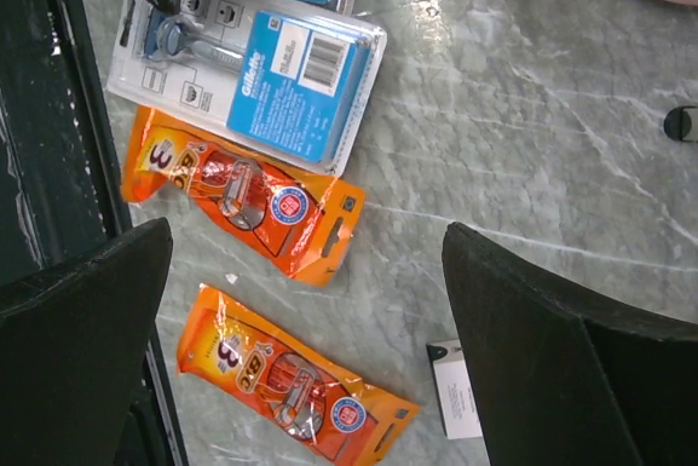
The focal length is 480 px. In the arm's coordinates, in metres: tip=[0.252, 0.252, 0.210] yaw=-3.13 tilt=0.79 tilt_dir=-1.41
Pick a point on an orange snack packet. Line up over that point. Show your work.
Orange snack packet: at (344, 418)
Where the gripper would land: (355, 172)
Error right in the picture ≈ -0.004 m
Error up in the picture ≈ -0.177 m
Picture right, in the arm's axes = (cos(yaw), sin(yaw)) = (cos(-3.13), sin(-3.13)) = (-1.000, -0.012)
Picture up, in the arm's axes = (-sin(yaw), cos(yaw)) = (0.012, -1.000)
Move = error right × picture right + error up × picture up = -0.004 × (-1.000, -0.012) + (-0.177) × (0.012, -1.000) = (0.002, 0.177) m
New position = tip + move = (0.252, 0.252) + (0.002, 0.177) = (0.254, 0.429) m
Length of the move = √(0.002² + 0.177²) = 0.177 m
Lined up already (within 0.02 m)? 0.177 ≥ 0.02, so no
